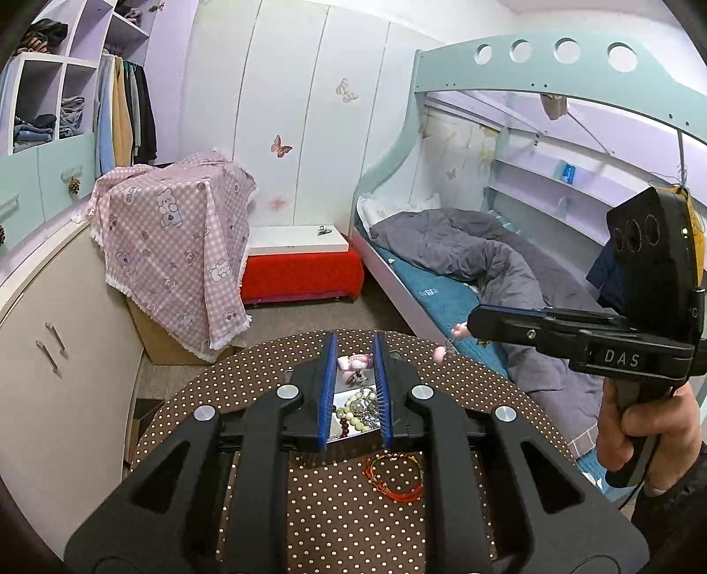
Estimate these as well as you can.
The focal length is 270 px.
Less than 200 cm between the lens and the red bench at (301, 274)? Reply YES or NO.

YES

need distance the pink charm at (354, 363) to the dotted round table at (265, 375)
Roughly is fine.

Measured in 3D, the distance from the pink charm at (354, 363) to the dotted round table at (265, 375) is 0.27 m.

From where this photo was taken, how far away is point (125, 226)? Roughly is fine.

Point (125, 226) lies at roughly 0.68 m from the camera.

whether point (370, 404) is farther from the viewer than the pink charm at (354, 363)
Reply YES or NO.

YES

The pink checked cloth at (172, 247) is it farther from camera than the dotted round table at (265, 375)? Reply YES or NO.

YES

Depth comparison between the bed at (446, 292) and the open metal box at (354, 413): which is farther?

Of the bed at (446, 292) and the open metal box at (354, 413), the one with the larger depth is the bed.

